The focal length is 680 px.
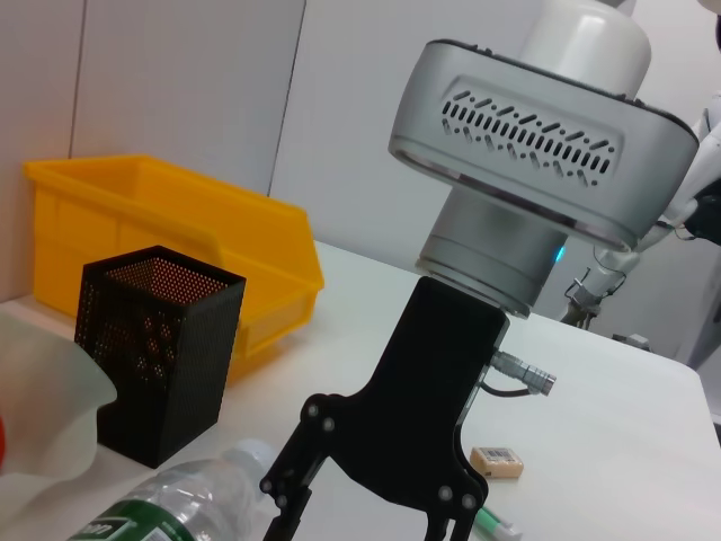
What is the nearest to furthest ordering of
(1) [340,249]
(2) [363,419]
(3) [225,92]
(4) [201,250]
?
(2) [363,419] → (4) [201,250] → (3) [225,92] → (1) [340,249]

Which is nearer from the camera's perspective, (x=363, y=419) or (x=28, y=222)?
(x=363, y=419)

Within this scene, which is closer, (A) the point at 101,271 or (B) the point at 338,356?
(A) the point at 101,271

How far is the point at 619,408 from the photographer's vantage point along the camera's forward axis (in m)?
0.67

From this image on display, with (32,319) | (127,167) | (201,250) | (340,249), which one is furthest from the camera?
(340,249)

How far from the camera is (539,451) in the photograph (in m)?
0.55

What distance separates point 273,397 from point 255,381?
2.5cm

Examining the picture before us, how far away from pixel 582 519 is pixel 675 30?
2353 mm

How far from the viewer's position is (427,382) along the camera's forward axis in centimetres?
25.7

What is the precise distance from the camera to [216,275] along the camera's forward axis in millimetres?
452

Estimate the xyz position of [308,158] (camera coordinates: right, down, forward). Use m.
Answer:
(-0.063, -0.161, 0.964)

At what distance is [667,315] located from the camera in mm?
2542

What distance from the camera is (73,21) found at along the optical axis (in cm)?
55.1

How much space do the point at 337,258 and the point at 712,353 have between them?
1.54 meters

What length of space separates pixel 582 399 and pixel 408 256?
0.36 meters

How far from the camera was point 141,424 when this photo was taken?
0.41 meters

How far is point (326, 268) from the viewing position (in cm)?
86.8

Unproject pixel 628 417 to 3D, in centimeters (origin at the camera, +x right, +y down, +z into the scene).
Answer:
(25.9, 13.7, 65.3)

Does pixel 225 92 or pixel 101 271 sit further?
pixel 225 92

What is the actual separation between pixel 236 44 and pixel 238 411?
1.512ft

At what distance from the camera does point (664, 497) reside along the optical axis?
1.742ft

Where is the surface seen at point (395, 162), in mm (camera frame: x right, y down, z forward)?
(58, -150, 932)

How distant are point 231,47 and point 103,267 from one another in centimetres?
44.1
